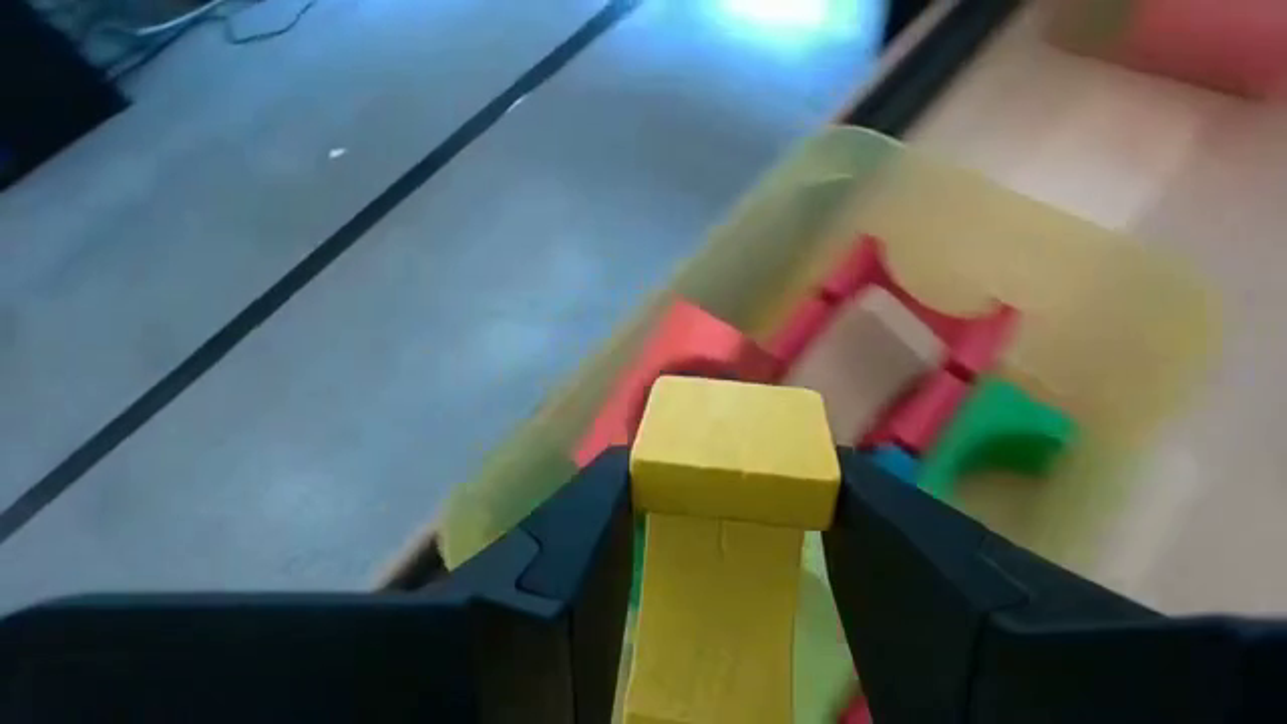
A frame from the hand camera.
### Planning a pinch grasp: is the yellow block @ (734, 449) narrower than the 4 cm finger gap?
yep

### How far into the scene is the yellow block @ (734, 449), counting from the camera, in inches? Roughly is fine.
Close to 4 in.

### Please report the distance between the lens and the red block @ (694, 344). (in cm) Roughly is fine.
19 cm from the camera.

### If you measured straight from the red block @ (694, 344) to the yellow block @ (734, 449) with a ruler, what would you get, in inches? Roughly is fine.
4 in

